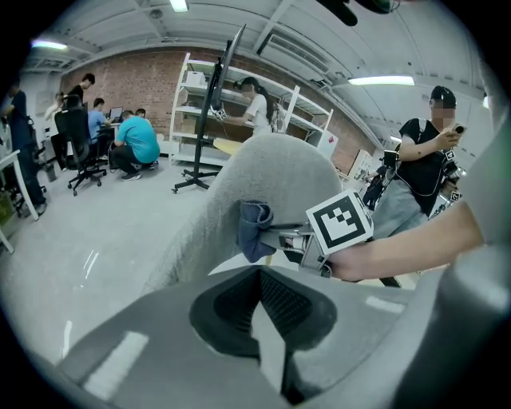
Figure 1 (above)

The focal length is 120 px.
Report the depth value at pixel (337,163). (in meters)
3.30 m
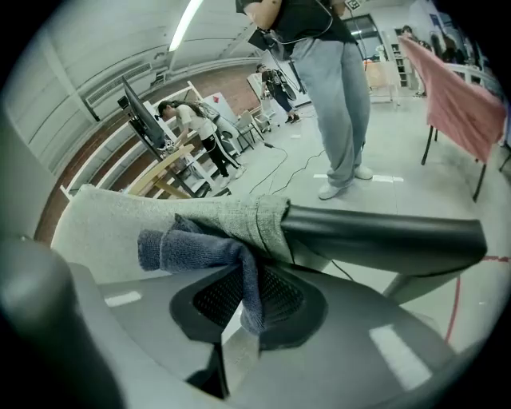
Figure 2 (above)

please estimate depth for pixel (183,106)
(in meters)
1.08 m
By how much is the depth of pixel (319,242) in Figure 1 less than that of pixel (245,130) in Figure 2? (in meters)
2.14 m
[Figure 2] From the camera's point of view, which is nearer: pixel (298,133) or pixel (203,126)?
pixel (203,126)
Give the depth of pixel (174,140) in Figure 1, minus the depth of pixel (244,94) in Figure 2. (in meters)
-0.90 m
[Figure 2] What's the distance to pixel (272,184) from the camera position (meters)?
1.19 m
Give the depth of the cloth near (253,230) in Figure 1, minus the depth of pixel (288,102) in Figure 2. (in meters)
-1.89 m
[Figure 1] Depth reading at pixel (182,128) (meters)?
1.62 m
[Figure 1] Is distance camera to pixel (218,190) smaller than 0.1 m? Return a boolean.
false
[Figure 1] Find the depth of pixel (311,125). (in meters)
2.00 m
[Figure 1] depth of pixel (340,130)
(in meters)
2.72 m
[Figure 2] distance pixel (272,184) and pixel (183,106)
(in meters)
1.39 m
